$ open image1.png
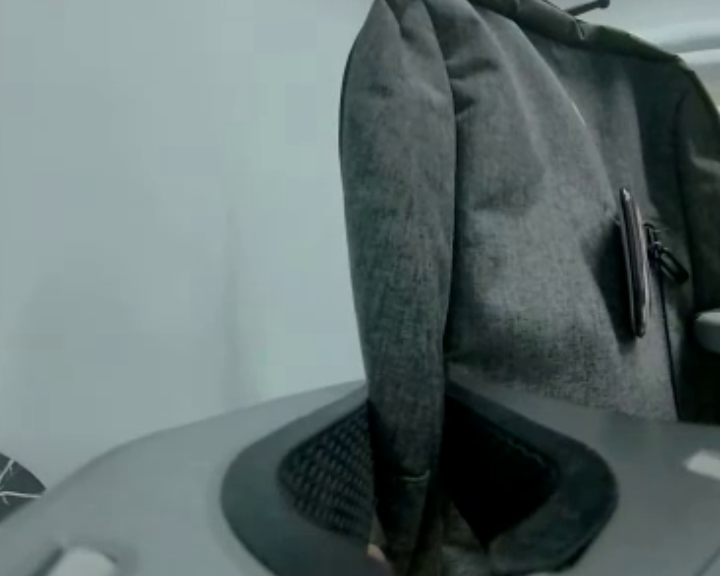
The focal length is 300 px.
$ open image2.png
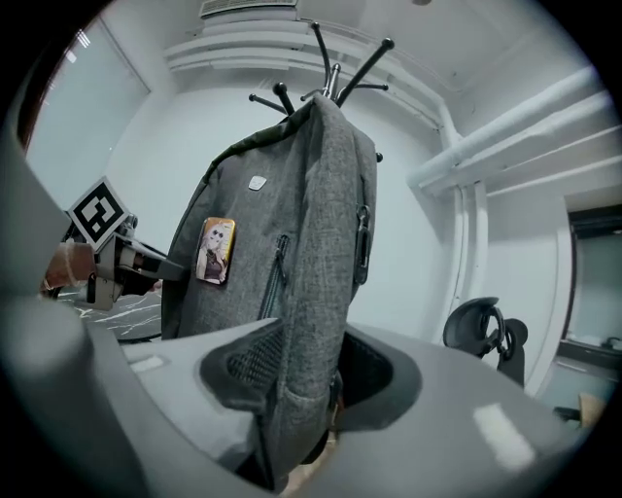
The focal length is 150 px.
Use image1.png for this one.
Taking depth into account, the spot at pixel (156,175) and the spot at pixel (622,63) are 0.858 meters apart.
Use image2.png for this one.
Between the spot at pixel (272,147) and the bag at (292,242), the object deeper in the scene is the spot at pixel (272,147).
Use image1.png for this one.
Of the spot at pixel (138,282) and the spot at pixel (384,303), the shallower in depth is the spot at pixel (384,303).
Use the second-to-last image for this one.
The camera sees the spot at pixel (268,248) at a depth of 0.784 meters.
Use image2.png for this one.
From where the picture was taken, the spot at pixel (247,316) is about 0.128 meters away.
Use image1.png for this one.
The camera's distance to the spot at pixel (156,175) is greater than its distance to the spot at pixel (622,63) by 0.508 meters.
